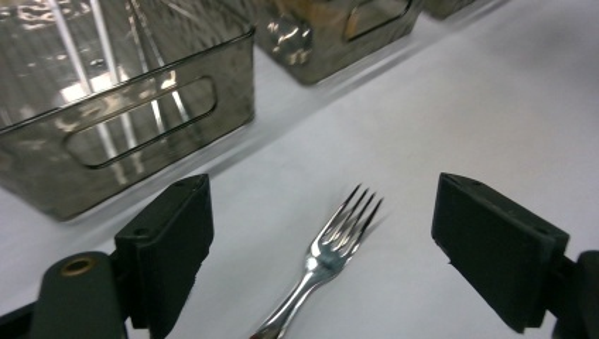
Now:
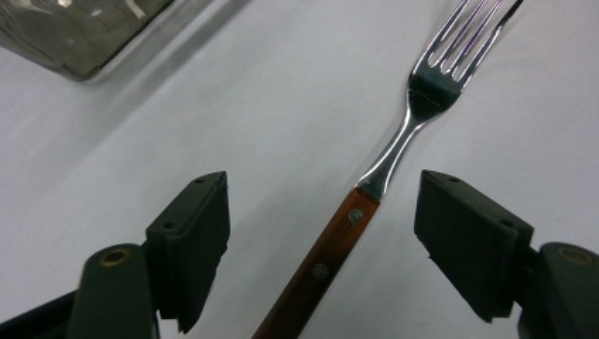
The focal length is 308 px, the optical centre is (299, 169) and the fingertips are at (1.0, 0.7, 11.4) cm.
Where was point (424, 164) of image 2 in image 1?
[315, 319]
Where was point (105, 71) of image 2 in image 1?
[82, 216]
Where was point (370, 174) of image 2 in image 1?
[275, 320]
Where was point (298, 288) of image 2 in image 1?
out of view
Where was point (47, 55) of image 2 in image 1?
[43, 202]
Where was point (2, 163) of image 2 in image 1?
out of view
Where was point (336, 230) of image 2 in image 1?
out of view
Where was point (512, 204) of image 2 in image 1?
out of view
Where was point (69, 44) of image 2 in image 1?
[63, 196]
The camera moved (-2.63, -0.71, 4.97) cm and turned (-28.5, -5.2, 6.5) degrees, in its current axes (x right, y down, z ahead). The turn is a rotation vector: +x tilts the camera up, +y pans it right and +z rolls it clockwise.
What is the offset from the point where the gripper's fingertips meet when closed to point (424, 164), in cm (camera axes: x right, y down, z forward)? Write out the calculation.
Match in image 1: (315, 319)
Lens distortion: small
Corrected for the turn = (315, 319) rotated by (28.5, 5.2, -6.5) degrees = (348, 152)
Shift in x = 348 − 424 = -76 px
Pixels from centre = 348 − 299 = 49 px
Depth = (focal length × move right − pixels from centre × move ahead) / shift = (308 × (-2.63) − 49 × 4.97) / (-76) = (-810.04 − 243.53) / (-76) = -1053.57 / (-76) = 13.9 cm
Right of the camera = (x − centre x) × depth / focal length = (424 − 299) × 13.9 / 308 = 5.6 cm
Down from the camera = (y − centre y) × depth / focal length = (164 − 169) × 13.9 / 308 = -0.2 cm
From the fingertips = (right, down, depth) − fingertips = (5.6, -0.2, 13.9) − (1.0, 0.7, 11.4) = (4.6, -0.9, 2.5) cm
Between the fingers? no
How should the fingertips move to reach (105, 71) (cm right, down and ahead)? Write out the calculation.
Match in image 1: (82, 216)
Lens distortion: small, but the point shifts too little to triangulate reliably
Depth ≈ 14.3 cm
Right of the camera = (x − centre x) × depth / focal length = (105 − 299) × 14.3 / 308 = -9.0 cm
Down from the camera = (y − centre y) × depth / focal length = (71 − 169) × 14.3 / 308 = -4.6 cm
From the fingertips = (right, down, depth) − fingertips = (-9.0, -4.6, 14.3) − (1.0, 0.7, 11.4) = (-10.0, -5.3, 2.9) cm
Between the fingers? no
